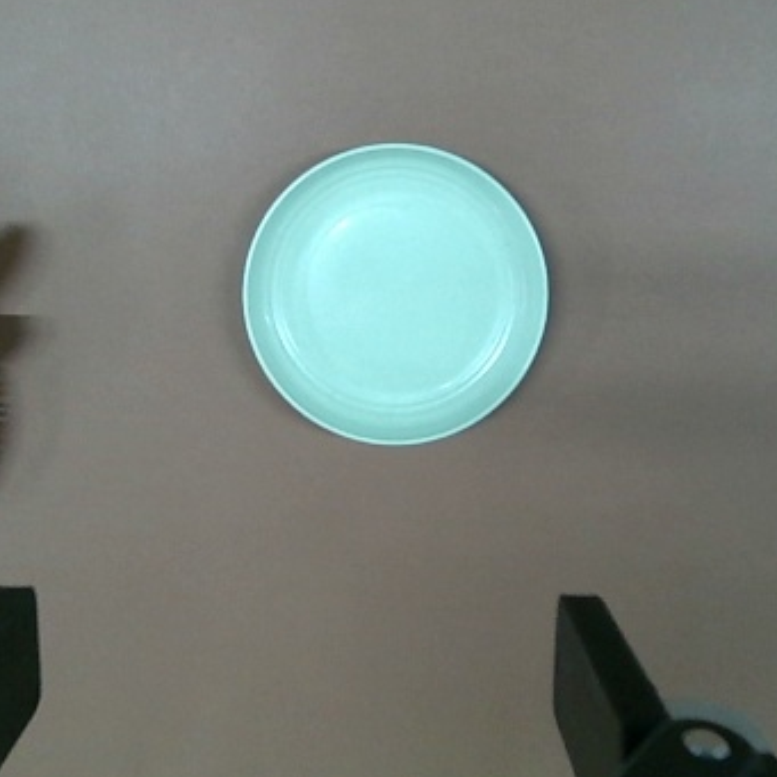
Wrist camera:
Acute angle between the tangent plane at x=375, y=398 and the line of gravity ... 69°
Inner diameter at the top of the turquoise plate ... 18.6 centimeters
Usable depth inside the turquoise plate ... 1.9 centimeters
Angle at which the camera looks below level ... 76°
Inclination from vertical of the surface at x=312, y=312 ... 81°
